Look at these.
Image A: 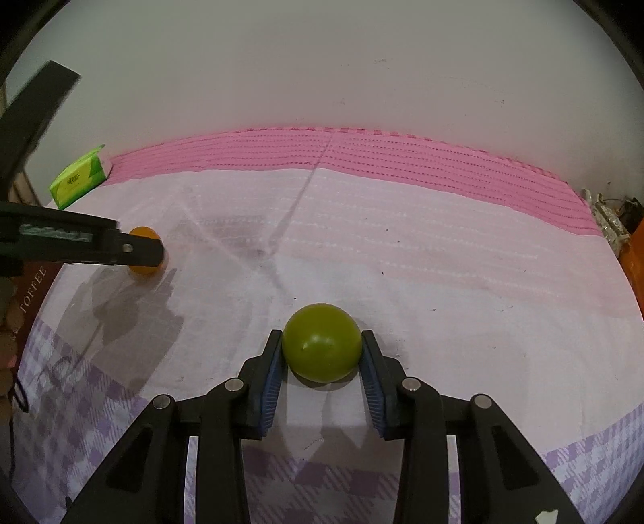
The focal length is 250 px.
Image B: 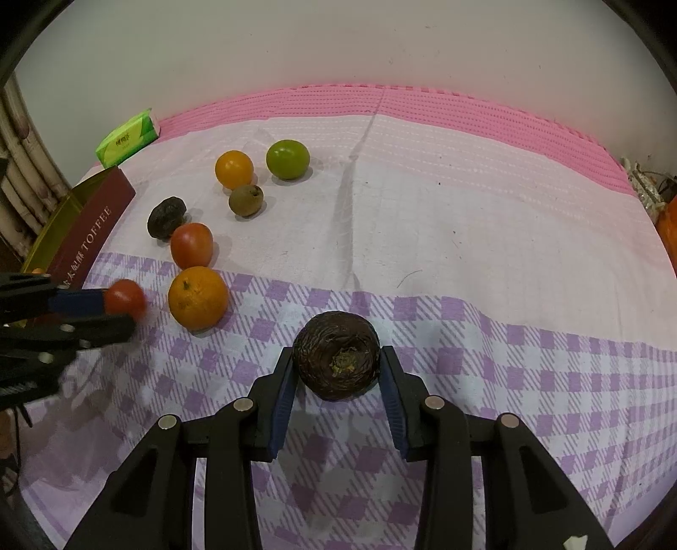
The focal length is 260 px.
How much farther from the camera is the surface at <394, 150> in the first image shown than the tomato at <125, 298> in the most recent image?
16.2 centimeters
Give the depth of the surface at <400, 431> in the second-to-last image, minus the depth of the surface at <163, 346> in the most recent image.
-7.4 centimeters
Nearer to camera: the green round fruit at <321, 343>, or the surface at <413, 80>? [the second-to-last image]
The green round fruit at <321, 343>
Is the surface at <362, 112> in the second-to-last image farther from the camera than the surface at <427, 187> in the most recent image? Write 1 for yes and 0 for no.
1
